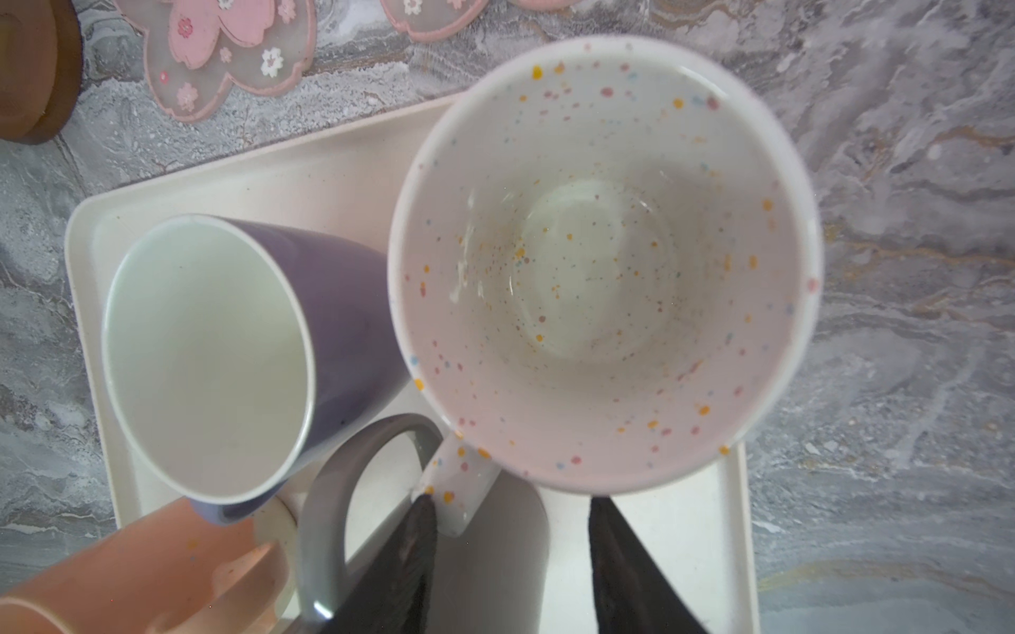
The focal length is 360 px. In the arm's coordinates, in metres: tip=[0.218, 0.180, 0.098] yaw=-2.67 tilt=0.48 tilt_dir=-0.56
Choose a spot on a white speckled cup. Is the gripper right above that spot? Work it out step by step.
White speckled cup: at (604, 263)
Spot straight below the gripper: (551, 406)
Error right in the image ≈ 0.024 m
Error up in the image ≈ 0.065 m
Image right, in the arm's axes = (cos(yaw), sin(yaw)) = (cos(-2.67), sin(-2.67)) = (-0.891, -0.454)
Image up, in the arm's axes = (-sin(yaw), cos(yaw)) = (0.454, -0.891)
Move = error right * image right + error up * image up = 0.024 * (-0.891, -0.454) + 0.065 * (0.454, -0.891) = (0.008, -0.069) m
Target = tip + move = (0.218, 0.180) + (0.008, -0.069) = (0.226, 0.111) m
Distance to move = sqrt(0.008^2 + (-0.069)^2) = 0.069 m
Lined up (within 0.02 m)? 0.069 >= 0.02, so no
